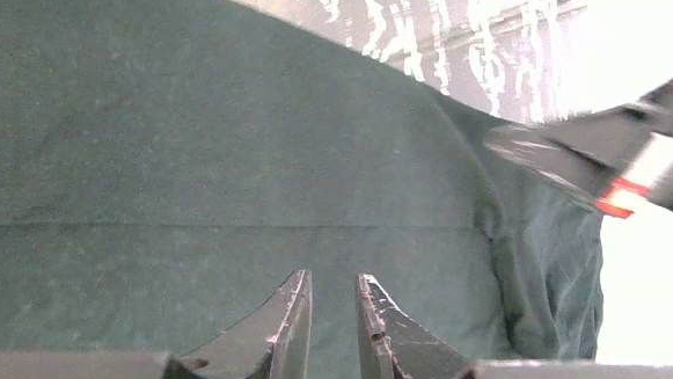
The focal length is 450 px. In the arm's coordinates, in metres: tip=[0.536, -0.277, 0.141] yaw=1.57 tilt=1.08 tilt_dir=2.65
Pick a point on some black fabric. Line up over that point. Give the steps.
Black fabric: pixel (176, 148)
Spot straight below the gripper: (187, 269)
Error right in the image ≈ -0.009 m
Error up in the image ≈ 0.062 m
Image right, in the arm's axes = (cos(yaw), sin(yaw)) = (cos(1.57), sin(1.57)) = (0.001, 1.000)
Image up, in the arm's axes = (-sin(yaw), cos(yaw)) = (-1.000, 0.001)
Move = error right × image right + error up × image up = -0.009 × (0.001, 1.000) + 0.062 × (-1.000, 0.001) = (-0.062, -0.009) m
Target = tip + move = (0.536, -0.277) + (-0.062, -0.009) = (0.474, -0.286) m
Length of the move = √((-0.062)² + (-0.009)²) = 0.063 m
Lined up to begin with (within 0.02 m)? 0.063 ≥ 0.02, so no
